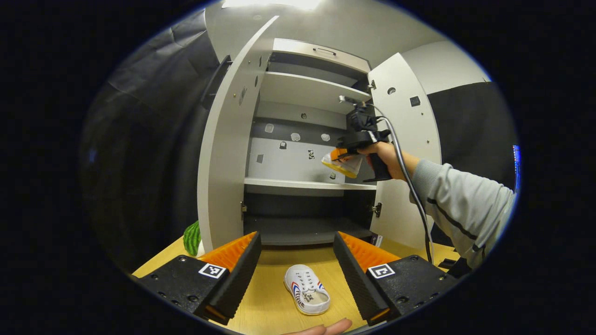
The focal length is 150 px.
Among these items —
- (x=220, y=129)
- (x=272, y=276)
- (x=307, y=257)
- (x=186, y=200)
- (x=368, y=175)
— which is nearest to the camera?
(x=220, y=129)

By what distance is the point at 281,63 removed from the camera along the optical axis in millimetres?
526

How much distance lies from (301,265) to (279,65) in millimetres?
925

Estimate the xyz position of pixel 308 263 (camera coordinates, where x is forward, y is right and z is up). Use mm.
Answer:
(409, 37, -362)

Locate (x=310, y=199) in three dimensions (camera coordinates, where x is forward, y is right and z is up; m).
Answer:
(0.669, 0.059, -0.156)

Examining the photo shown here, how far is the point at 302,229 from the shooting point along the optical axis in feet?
1.55

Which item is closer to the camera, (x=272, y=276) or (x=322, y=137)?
(x=272, y=276)

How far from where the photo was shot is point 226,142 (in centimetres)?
18.6

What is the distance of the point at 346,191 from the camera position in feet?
2.24

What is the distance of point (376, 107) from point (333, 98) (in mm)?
206

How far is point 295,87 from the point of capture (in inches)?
20.78

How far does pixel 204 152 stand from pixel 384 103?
58.2 centimetres

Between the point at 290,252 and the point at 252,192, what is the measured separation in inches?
12.74

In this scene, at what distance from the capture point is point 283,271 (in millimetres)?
356

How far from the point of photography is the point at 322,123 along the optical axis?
711 millimetres

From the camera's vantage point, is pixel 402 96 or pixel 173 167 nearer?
pixel 402 96

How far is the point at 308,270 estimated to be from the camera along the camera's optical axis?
33.5 cm

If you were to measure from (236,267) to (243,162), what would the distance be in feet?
1.02

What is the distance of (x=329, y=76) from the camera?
599mm

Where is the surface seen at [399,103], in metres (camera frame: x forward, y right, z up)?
(0.364, 0.339, 0.253)

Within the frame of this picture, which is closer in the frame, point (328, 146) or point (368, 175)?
point (368, 175)

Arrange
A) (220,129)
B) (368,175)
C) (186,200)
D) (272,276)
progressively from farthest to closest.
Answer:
(186,200) > (368,175) > (272,276) > (220,129)

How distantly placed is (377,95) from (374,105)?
5.8 centimetres
